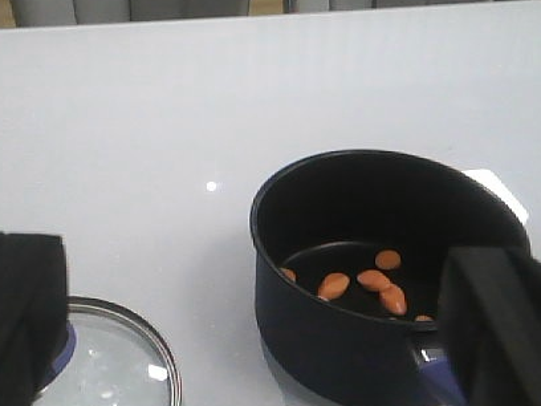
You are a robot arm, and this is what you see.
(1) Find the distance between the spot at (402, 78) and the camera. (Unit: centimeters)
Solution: 77.2 cm
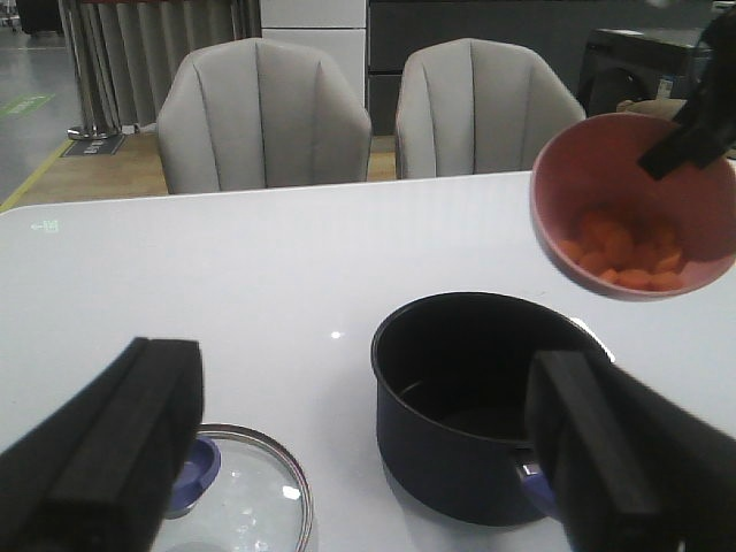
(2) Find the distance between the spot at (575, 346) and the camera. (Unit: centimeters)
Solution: 42.6 cm
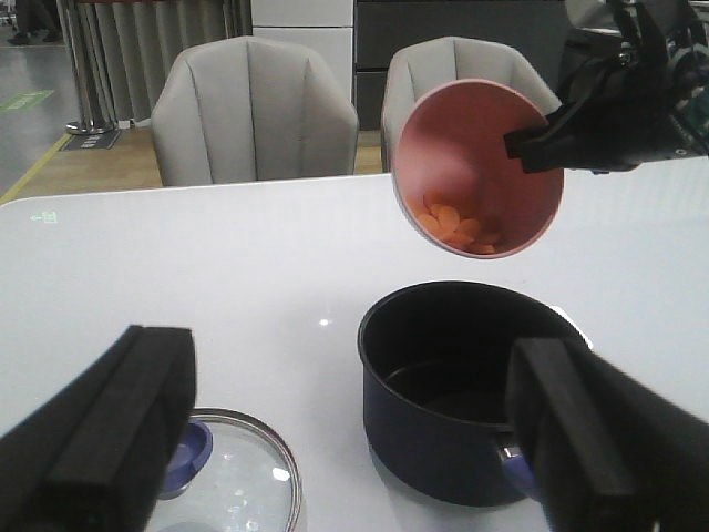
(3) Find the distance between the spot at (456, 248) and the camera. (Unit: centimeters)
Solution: 38.7 cm
